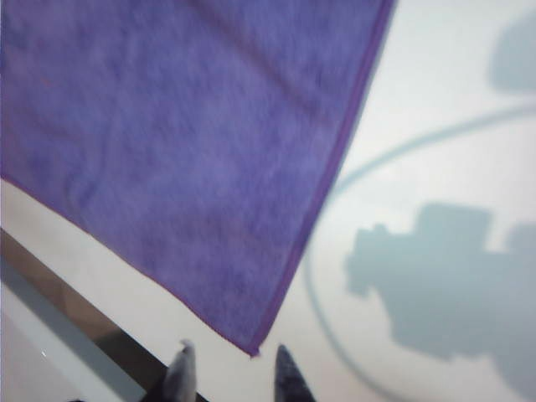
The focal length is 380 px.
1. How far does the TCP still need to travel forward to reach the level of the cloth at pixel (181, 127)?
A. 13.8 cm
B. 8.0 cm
A.
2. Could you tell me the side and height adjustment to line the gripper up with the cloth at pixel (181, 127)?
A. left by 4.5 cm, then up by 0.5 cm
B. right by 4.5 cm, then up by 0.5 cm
A.
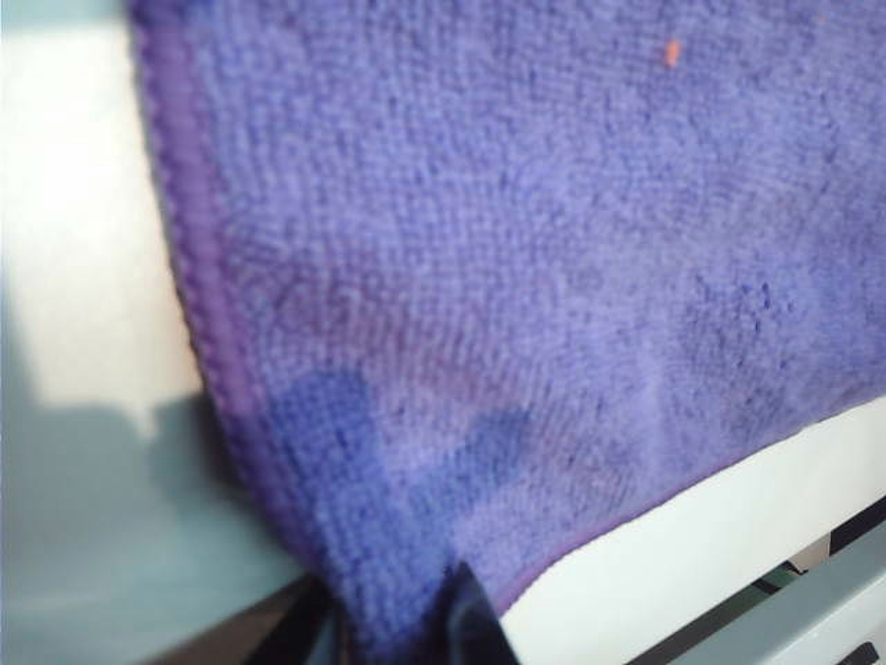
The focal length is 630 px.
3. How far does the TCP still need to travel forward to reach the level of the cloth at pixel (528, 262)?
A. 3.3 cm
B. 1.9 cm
B.
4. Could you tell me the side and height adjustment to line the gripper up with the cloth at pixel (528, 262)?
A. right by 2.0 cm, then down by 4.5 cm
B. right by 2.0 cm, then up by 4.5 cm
B.
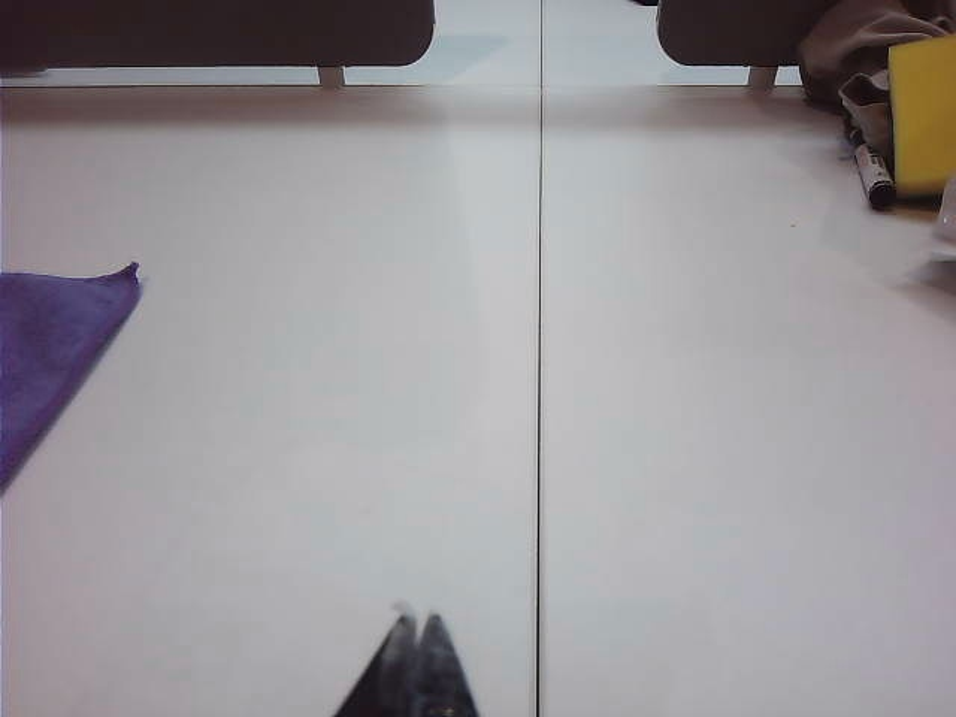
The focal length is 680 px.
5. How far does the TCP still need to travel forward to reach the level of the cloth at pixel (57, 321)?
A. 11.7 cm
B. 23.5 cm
B.
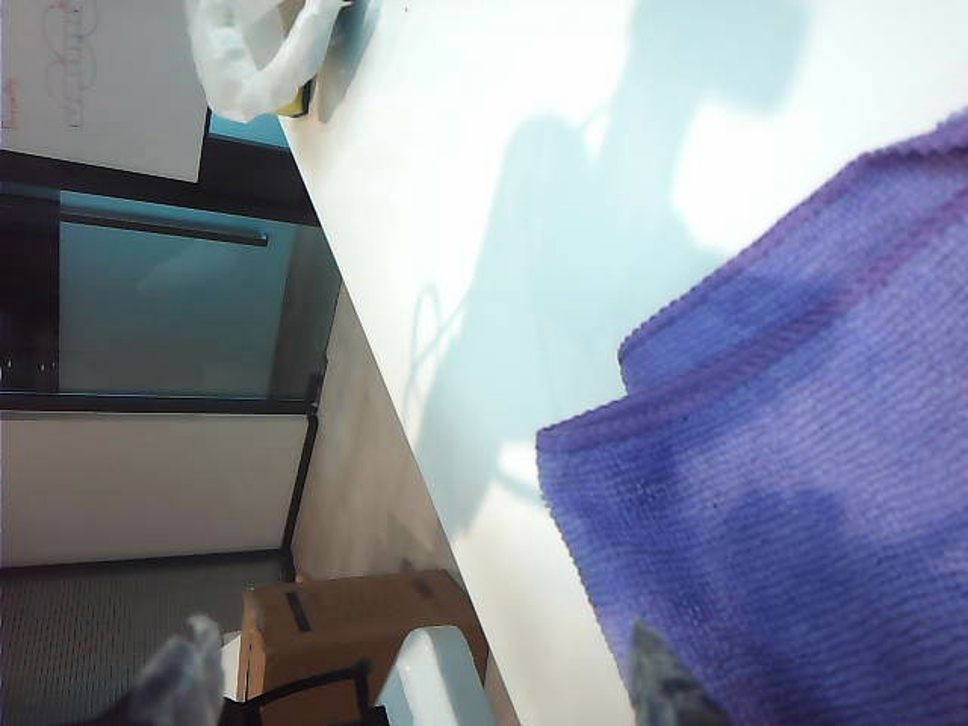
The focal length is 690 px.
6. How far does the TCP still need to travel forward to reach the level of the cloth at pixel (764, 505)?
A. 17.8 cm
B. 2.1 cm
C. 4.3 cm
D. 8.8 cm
C.
